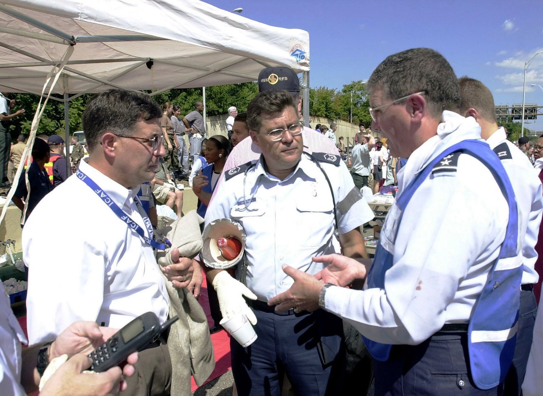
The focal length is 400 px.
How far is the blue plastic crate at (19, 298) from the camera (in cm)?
474.6
